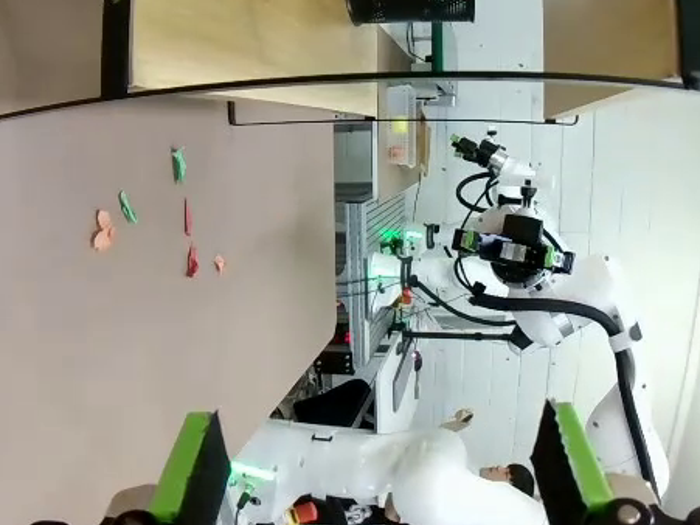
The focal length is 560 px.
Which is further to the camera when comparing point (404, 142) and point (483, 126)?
point (483, 126)

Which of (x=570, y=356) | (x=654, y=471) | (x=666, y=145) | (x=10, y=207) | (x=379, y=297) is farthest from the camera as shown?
(x=570, y=356)

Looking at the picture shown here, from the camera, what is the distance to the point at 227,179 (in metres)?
0.595

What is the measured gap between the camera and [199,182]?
0.534 meters

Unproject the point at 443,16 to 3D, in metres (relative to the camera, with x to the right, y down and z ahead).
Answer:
(0.077, -0.206, 0.437)

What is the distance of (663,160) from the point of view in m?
3.181

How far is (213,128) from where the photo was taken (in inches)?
21.90

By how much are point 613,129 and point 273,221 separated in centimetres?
316.3

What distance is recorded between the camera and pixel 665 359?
344.4 centimetres

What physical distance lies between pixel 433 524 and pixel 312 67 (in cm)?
68.8

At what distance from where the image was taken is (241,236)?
2.077ft

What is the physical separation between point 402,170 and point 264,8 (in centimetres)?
198.2

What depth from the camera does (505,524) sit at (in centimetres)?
76.9

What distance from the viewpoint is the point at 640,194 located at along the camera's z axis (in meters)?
3.276

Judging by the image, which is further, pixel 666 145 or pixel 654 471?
pixel 666 145

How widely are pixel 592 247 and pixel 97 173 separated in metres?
3.527

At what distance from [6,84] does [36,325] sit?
0.154 meters

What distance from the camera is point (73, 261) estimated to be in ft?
1.191

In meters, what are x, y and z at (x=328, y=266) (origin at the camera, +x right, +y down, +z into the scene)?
(-0.038, 0.007, 0.982)

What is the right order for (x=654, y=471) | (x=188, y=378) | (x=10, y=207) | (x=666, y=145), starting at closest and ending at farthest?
(x=10, y=207), (x=188, y=378), (x=654, y=471), (x=666, y=145)

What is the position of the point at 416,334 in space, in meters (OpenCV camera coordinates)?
(0.317, 0.343, 2.651)

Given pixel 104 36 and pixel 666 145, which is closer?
pixel 104 36

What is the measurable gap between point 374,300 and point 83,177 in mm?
1743
